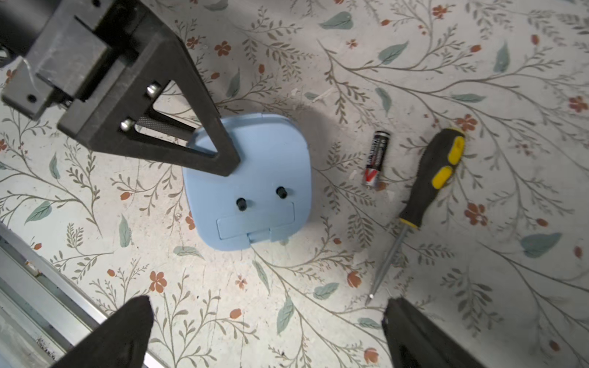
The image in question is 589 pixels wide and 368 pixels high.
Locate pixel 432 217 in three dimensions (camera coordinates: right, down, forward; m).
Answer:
(0.118, 0.026, 0.231)

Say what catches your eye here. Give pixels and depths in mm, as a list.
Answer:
- flowery worktop (501, 297): 225 mm
- little blue alarm (252, 187): 171 mm

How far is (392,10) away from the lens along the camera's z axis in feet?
0.822

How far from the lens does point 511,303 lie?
0.735 ft

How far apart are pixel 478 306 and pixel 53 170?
0.420 meters

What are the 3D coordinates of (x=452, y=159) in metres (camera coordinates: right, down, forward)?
(0.124, -0.019, 0.211)

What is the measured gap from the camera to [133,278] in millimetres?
228

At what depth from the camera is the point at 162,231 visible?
0.232 meters

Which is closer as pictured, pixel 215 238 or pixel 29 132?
pixel 215 238

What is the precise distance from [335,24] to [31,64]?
245 millimetres

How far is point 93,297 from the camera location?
0.227m

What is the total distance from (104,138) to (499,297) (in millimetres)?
299

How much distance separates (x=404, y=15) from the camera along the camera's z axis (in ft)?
0.819

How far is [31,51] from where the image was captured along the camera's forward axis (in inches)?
3.28

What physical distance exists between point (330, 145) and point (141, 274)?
21.4 cm

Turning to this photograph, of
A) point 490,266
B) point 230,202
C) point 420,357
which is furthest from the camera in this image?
point 490,266

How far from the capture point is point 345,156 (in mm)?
237

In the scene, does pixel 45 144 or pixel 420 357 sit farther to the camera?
pixel 45 144
